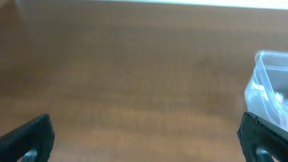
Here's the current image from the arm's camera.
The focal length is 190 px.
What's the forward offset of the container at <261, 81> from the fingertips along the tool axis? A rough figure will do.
7 inches
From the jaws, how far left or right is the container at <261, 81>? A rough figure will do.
7 inches right
